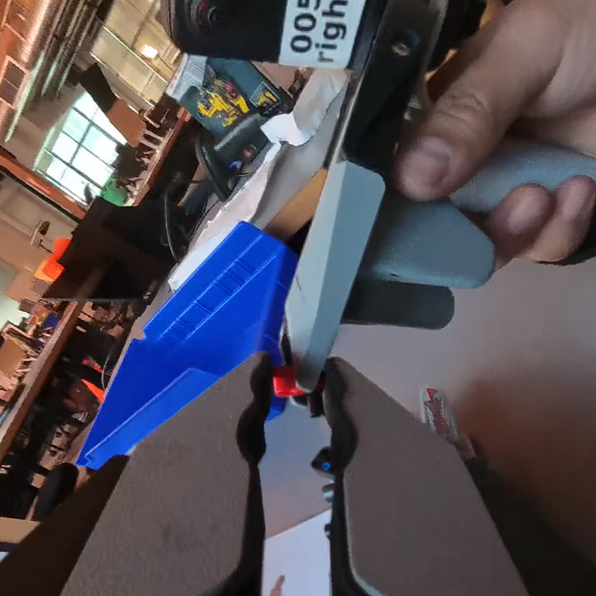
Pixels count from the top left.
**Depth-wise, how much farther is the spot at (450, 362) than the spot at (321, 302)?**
approximately 7.2 in

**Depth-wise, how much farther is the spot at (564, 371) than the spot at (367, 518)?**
approximately 7.0 in

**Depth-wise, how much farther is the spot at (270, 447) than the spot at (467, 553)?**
approximately 14.7 in

